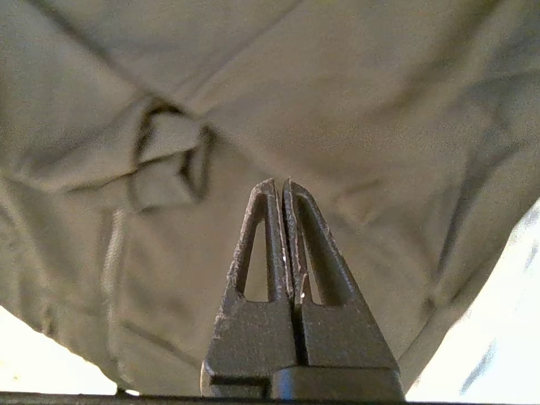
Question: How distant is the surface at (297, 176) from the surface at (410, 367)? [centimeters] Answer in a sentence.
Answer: A string stretched from the surface at (410, 367) to the surface at (297, 176) would measure 14.9 centimeters.

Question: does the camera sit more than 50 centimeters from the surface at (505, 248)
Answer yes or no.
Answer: No

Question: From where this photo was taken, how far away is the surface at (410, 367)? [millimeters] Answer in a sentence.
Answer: The surface at (410, 367) is at a depth of 245 millimeters.

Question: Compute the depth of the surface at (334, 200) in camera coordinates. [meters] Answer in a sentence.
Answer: The z-distance from the camera to the surface at (334, 200) is 0.226 meters.

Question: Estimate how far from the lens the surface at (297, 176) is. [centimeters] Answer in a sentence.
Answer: From the lens, the surface at (297, 176) is about 22.7 centimeters away.

